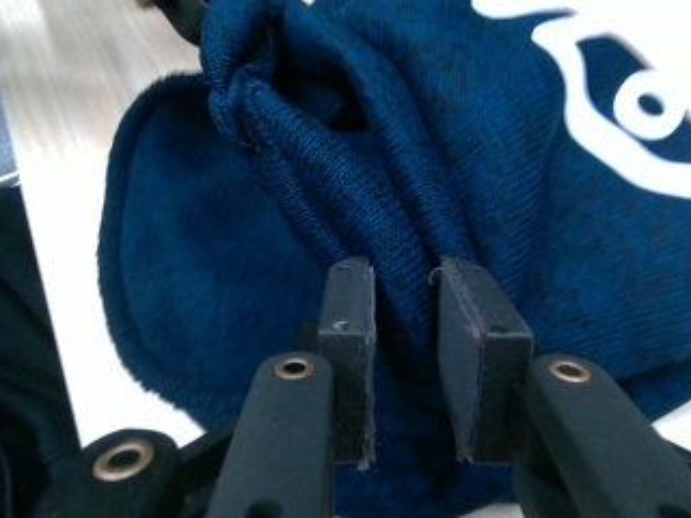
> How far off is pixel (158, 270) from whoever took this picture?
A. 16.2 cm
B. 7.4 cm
A
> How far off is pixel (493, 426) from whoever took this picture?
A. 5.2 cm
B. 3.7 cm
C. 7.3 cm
C
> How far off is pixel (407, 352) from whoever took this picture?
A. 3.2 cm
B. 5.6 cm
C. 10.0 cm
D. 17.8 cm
C
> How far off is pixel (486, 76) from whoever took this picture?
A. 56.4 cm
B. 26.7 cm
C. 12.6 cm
C
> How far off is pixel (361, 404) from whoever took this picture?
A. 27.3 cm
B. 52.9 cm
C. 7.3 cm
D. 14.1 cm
C
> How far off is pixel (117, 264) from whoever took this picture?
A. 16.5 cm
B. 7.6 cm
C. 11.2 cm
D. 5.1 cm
A
